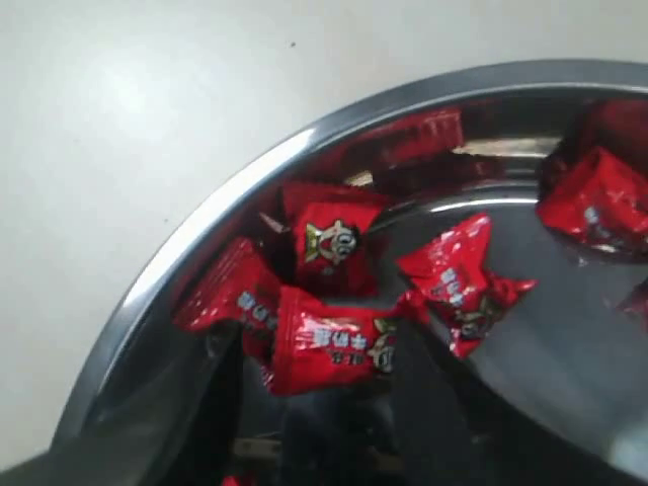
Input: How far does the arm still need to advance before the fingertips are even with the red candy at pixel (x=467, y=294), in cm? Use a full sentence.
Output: Along where the gripper points, the separation between its tips and the red candy at pixel (x=467, y=294) is 1.5cm.
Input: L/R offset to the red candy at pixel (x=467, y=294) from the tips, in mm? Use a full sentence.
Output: I need to move sideways to line up with the red candy at pixel (x=467, y=294), and the move is 39mm to the right.
